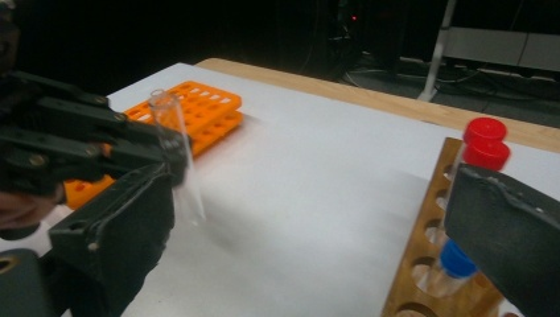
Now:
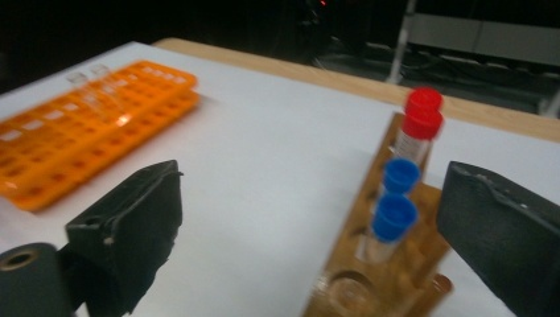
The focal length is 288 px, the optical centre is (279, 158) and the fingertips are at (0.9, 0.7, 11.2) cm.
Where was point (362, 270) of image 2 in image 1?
[427, 302]
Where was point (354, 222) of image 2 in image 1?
[414, 252]
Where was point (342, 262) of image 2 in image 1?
[405, 293]
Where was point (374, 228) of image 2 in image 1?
[443, 262]
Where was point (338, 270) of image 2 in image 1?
[402, 301]
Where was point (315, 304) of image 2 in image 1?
out of view
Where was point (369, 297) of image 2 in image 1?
out of view
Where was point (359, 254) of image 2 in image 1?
[423, 285]
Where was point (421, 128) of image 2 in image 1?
[487, 160]
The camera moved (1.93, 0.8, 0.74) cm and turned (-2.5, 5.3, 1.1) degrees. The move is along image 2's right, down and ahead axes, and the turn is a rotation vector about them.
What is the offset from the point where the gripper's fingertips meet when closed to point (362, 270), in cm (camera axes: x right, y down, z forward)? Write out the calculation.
Match in image 1: (427, 302)
Lens distortion: small
With the camera's turn undone = (427, 302) rotated by (2.5, -5.3, -1.1) degrees = (395, 279)
Shift in x = 395 − 362 = 33 px
Pixels from centre = 395 − 279 = 116 px
Depth = (focal length × move right − pixels from centre × move ahead) ÷ shift = (288 × 1.93 − 116 × 0.74) ÷ 33 = (555.84 − 85.84) ÷ 33 = 470 ÷ 33 = 14.2 cm
Right of the camera = (x − centre x) × depth ÷ focal length = (362 − 279) × 14.2 ÷ 288 = 4.1 cm
Down from the camera = (y − centre y) × depth ÷ focal length = (270 − 158) × 14.2 ÷ 288 = 5.5 cm
Offset = (right, down, depth) − fingertips = (4.1, 5.5, 14.2) − (0.9, 0.7, 11.2) = (3.2, 4.8, 3.0) cm
Between the fingers? no
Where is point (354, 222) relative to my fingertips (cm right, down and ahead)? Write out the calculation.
Match in image 1: (414, 252)
Lens distortion: small
With the camera's turn undone = (414, 252) rotated by (2.5, -5.3, -1.1) degrees = (383, 233)
Shift in x = 383 − 354 = 29 px
Pixels from centre = 383 − 279 = 104 px
Depth = (focal length × move right − pixels from centre × move ahead) ÷ shift = (288 × 1.93 − 104 × 0.74) ÷ 29 = (555.84 − 76.96) ÷ 29 = 478.88 ÷ 29 = 16.5 cm
Right of the camera = (x − centre x) × depth ÷ focal length = (354 − 279) × 16.5 ÷ 288 = 4.3 cm
Down from the camera = (y − centre y) × depth ÷ focal length = (222 − 158) × 16.5 ÷ 288 = 3.7 cm
Offset = (right, down, depth) − fingertips = (4.3, 3.7, 16.5) − (0.9, 0.7, 11.2) = (3.4, 3.0, 5.3) cm
Between the fingers? no
